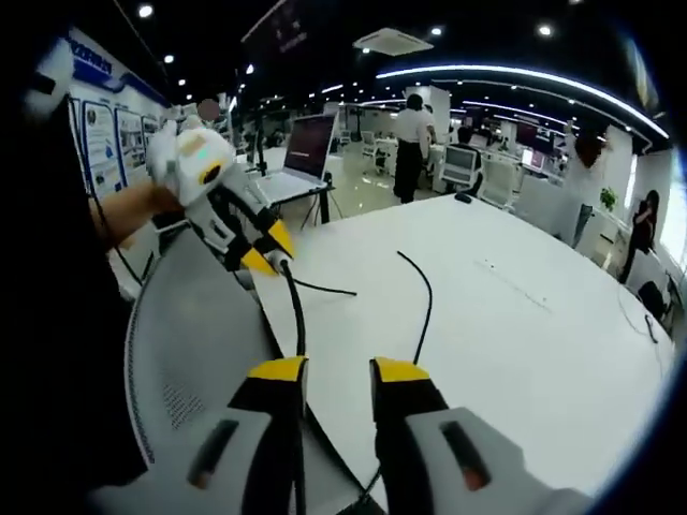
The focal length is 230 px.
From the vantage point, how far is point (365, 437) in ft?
0.810

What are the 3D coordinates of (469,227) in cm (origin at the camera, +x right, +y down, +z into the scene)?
(48.4, -12.8, 77.2)

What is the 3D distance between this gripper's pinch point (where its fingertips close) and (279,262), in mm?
150

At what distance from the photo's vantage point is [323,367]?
35.1cm

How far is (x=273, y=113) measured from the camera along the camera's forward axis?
4211 mm

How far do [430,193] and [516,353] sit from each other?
3339mm

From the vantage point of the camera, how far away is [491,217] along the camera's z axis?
0.875 m

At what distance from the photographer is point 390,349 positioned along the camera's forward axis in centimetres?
37.7

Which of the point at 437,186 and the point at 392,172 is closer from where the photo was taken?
the point at 437,186

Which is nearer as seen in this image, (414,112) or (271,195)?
(271,195)

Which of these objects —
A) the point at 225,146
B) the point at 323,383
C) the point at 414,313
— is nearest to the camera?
the point at 225,146

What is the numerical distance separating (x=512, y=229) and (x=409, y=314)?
73.3cm

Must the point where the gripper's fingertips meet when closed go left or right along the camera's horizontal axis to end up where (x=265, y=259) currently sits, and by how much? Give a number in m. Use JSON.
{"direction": "left", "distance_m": 0.092}

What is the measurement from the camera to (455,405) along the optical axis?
0.270 metres

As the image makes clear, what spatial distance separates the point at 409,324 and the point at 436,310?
0.074 metres

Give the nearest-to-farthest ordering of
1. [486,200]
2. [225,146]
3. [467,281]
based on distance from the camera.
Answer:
1. [225,146]
2. [467,281]
3. [486,200]

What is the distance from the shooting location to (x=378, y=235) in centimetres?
72.6

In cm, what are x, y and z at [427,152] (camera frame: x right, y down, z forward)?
(109.9, -141.6, 258.4)

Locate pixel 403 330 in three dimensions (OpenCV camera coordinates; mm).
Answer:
(113, 133, 409)

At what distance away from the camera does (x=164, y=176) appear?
0.492 ft

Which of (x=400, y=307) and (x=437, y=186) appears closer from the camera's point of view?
(x=400, y=307)

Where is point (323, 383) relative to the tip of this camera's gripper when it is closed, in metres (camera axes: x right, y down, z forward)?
(-0.036, 0.134, 0.200)

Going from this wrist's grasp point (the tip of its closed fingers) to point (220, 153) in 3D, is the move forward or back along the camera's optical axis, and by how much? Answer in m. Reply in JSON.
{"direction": "forward", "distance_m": 0.042}

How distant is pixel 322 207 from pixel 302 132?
1.055 feet

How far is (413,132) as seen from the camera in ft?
8.098

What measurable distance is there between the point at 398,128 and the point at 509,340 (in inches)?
115.14

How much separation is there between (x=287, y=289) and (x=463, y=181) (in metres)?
2.680
